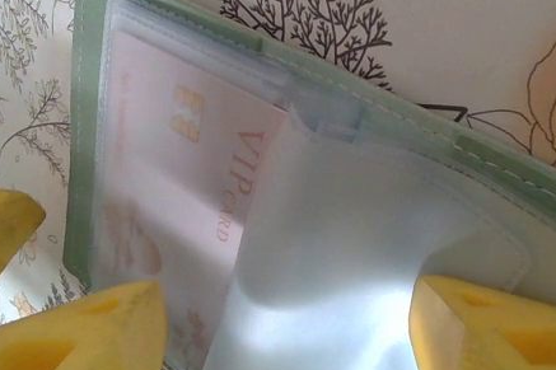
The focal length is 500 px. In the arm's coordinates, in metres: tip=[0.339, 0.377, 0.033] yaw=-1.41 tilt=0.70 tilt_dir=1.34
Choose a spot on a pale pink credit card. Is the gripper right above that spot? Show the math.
Pale pink credit card: pixel (188, 136)
Where the gripper would land: (308, 287)
Offset right in the image: about -0.032 m
Offset up in the image: about 0.026 m
Image right, in the arm's axes = (cos(yaw), sin(yaw)) = (cos(-1.41), sin(-1.41)) = (0.160, -0.987)
Image up, in the arm's axes = (-sin(yaw), cos(yaw)) = (0.987, 0.160)
Move = offset right * image right + offset up * image up = -0.032 * (0.160, -0.987) + 0.026 * (0.987, 0.160) = (0.021, 0.036) m
Target = tip + move = (0.339, 0.377) + (0.021, 0.036) = (0.360, 0.413) m
Length of the move = sqrt(0.021^2 + 0.036^2) = 0.042 m
Lined up (within 0.02 m)? 0.042 >= 0.02, so no
